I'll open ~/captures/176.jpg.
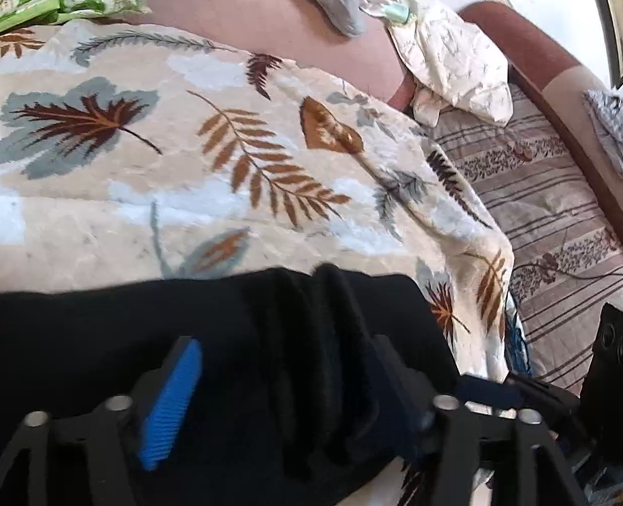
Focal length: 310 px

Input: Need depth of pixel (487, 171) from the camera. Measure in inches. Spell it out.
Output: Twenty-three inches.
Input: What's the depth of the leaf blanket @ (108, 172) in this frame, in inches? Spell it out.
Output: Seven inches.
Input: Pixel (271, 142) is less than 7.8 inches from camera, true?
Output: Nope.
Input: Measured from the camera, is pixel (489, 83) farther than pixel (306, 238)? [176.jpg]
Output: Yep.
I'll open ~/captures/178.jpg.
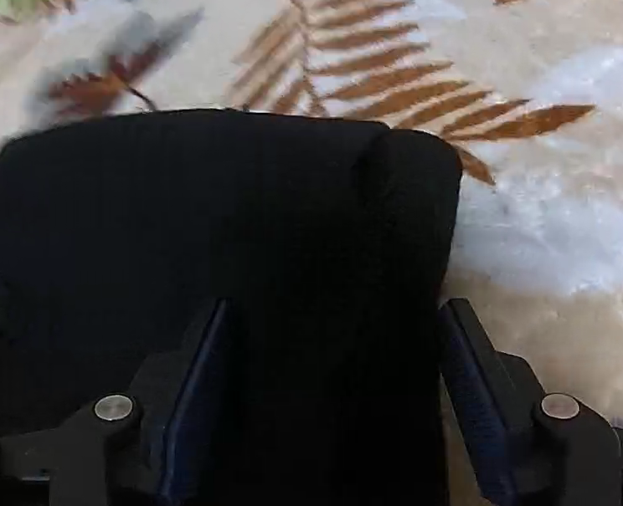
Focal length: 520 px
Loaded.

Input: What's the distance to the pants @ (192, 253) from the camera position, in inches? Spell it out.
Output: Six inches.
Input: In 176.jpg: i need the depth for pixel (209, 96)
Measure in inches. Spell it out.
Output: Eleven inches.
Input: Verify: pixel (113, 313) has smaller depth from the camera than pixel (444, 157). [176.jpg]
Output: Yep.
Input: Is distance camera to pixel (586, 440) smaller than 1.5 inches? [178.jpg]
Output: Nope.
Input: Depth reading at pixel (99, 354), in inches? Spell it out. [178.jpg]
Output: Six inches.
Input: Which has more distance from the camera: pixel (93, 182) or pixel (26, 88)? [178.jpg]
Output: Pixel (26, 88).
